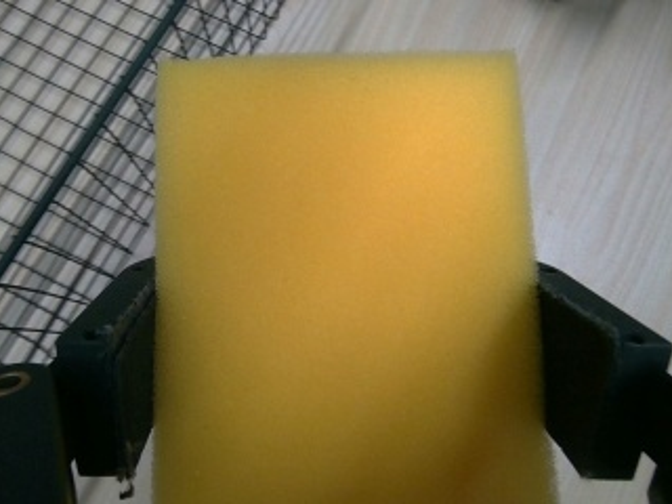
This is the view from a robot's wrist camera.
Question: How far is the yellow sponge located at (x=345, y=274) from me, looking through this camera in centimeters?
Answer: approximately 7.7 centimeters

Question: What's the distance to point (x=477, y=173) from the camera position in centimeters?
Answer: approximately 8.2 centimeters

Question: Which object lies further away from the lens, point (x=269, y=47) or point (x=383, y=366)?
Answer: point (x=269, y=47)

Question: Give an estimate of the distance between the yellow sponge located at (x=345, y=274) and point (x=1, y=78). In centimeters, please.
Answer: approximately 21.8 centimeters

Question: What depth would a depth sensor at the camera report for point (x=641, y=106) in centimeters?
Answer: approximately 23.2 centimeters

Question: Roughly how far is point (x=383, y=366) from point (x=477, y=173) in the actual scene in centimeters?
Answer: approximately 3.7 centimeters

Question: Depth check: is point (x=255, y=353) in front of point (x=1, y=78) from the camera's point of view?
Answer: yes

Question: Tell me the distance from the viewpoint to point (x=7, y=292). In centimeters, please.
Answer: approximately 18.3 centimeters

